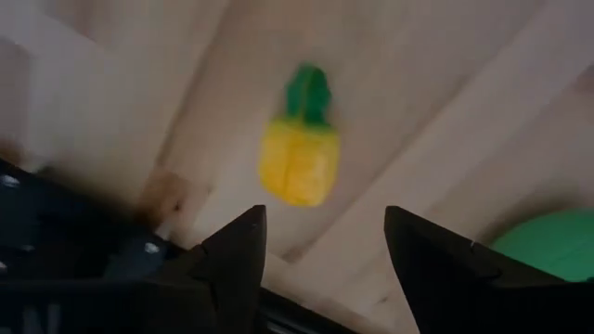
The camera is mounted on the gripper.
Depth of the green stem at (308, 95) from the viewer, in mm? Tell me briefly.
The estimated depth of the green stem at (308, 95) from the camera is 162 mm.
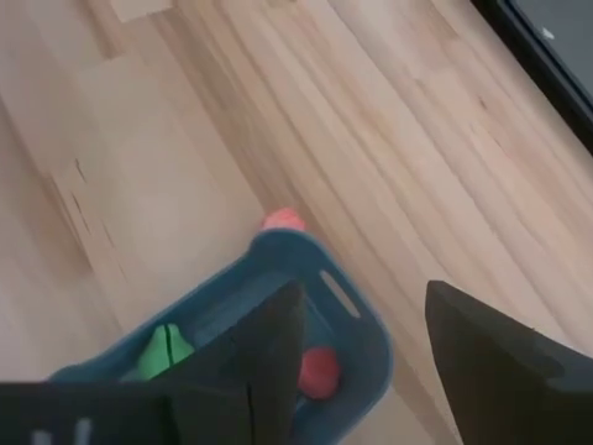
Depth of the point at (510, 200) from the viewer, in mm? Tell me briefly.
The estimated depth of the point at (510, 200) from the camera is 306 mm.
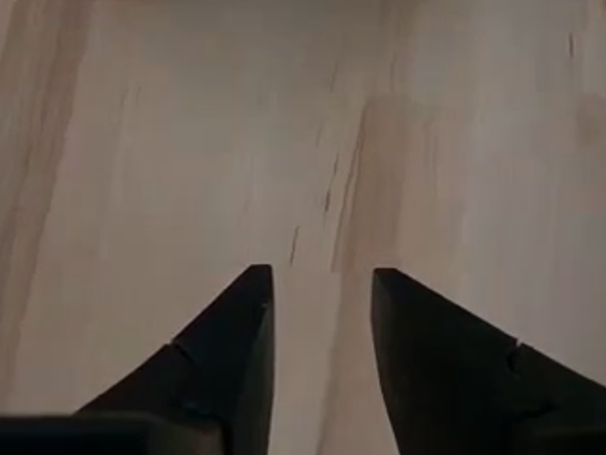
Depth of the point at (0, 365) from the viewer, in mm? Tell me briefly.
The estimated depth of the point at (0, 365) from the camera is 210 mm.
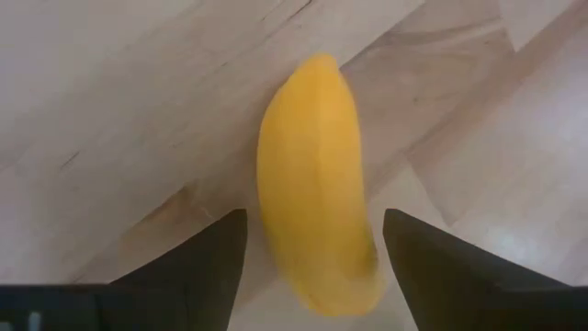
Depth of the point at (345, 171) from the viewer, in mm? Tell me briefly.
The estimated depth of the point at (345, 171) from the camera is 87 mm.
